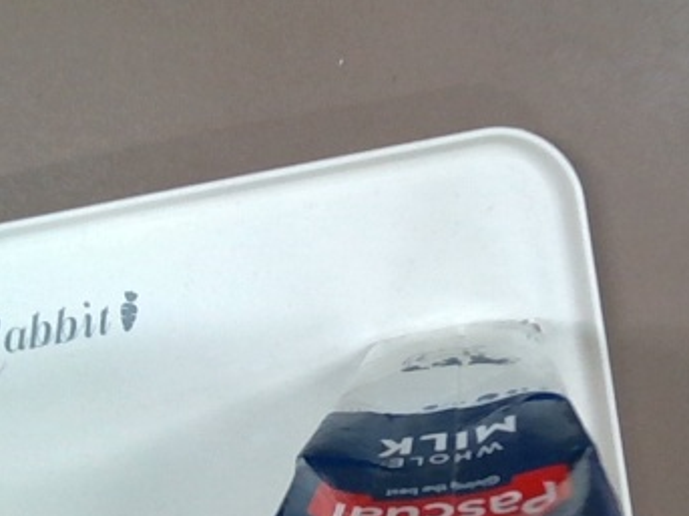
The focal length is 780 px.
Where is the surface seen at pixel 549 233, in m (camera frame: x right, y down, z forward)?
(0.081, -0.010, 0.304)

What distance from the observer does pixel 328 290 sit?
1.043 feet

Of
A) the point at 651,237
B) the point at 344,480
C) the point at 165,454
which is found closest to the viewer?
the point at 344,480

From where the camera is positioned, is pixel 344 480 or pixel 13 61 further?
pixel 13 61

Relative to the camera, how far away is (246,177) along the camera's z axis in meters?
0.32

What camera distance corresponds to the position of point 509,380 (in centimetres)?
22.2

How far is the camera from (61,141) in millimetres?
334

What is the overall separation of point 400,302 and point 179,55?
0.13 m

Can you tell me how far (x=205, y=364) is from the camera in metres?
0.33

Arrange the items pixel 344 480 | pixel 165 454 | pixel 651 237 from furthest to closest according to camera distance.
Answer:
pixel 165 454, pixel 651 237, pixel 344 480

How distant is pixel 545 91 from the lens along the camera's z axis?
0.31 meters

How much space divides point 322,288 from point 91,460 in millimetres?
124

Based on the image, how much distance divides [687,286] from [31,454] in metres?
0.28

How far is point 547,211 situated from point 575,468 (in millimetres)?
158

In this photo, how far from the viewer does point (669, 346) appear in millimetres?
309

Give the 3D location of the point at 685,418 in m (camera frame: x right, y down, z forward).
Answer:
(0.145, 0.068, 0.310)

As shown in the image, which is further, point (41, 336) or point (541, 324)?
point (41, 336)

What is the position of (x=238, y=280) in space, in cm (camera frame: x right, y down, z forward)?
(-4.2, 1.0, 32.3)

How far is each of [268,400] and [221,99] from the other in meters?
0.12

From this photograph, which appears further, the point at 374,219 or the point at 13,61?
the point at 13,61

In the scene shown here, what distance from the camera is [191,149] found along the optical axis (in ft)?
1.07

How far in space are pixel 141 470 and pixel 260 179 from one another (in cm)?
13.3

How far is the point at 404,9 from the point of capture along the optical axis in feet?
1.03
